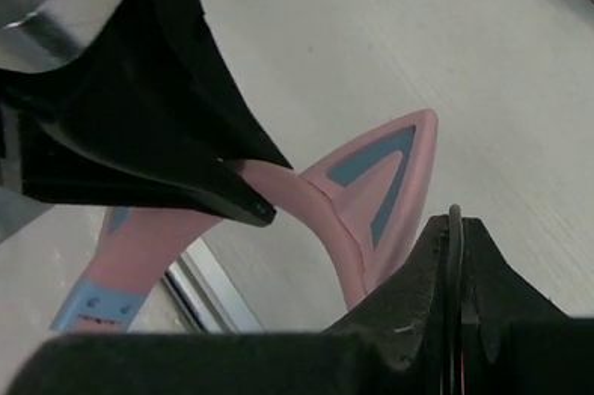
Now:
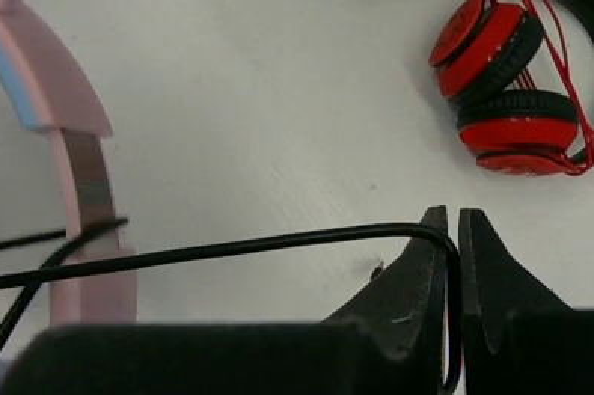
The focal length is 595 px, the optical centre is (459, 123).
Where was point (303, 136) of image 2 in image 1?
[590, 189]
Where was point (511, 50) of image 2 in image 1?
out of view
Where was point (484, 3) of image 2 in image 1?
out of view
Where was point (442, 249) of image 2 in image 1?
on the gripper
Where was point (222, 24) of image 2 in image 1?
[506, 93]
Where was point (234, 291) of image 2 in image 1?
hidden
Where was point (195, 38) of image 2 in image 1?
[484, 108]
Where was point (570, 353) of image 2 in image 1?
on the gripper
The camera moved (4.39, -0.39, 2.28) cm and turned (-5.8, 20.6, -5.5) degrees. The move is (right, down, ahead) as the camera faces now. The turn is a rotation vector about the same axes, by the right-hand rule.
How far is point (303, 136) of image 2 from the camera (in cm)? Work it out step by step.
Same point in image 1: (590, 189)
Lens distortion: small
With the camera's turn undone = (590, 189) rotated by (5.8, -20.6, 5.5) degrees = (370, 129)
Shift in x = 370 − 303 = 67 px
Pixels from centre = 370 − 459 = -89 px
Depth = (focal length × move right − pixels from centre × move ahead) / shift = (595 × 4.39 − (-89) × 2.28) / 67 = (2612.05 − (-202.92)) / 67 = 2814.97 / 67 = 42.0 cm
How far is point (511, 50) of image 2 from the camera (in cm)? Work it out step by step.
Same point in image 1: out of view, so can't triangulate
Estimated depth ≈ 39.3 cm
